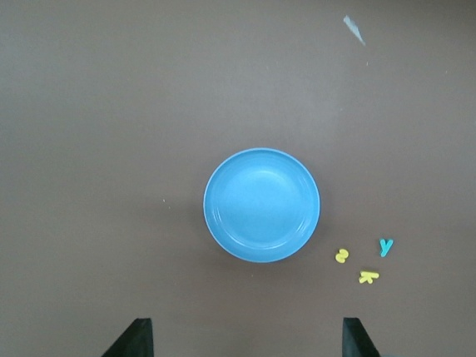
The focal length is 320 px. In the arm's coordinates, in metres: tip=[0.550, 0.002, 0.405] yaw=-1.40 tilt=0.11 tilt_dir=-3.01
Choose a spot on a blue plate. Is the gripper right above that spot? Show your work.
Blue plate: pixel (261, 199)
Spot straight below the gripper: (263, 193)
Offset right in the image ≈ -0.003 m
Offset up in the image ≈ -0.011 m
Image right, in the arm's axes = (cos(yaw), sin(yaw)) = (cos(-1.40), sin(-1.40)) = (0.170, -0.985)
Image up, in the arm's axes = (-sin(yaw), cos(yaw)) = (0.985, 0.170)
Move = offset right × image right + offset up × image up = -0.003 × (0.170, -0.985) + (-0.011) × (0.985, 0.170) = (-0.011, 0.001) m
Goal = tip + move = (0.550, 0.002) + (-0.011, 0.001) = (0.539, 0.003) m
Length of the move = √((-0.011)² + 0.001²) = 0.011 m
Lined up (within 0.02 m)? 0.011 < 0.02, so yes
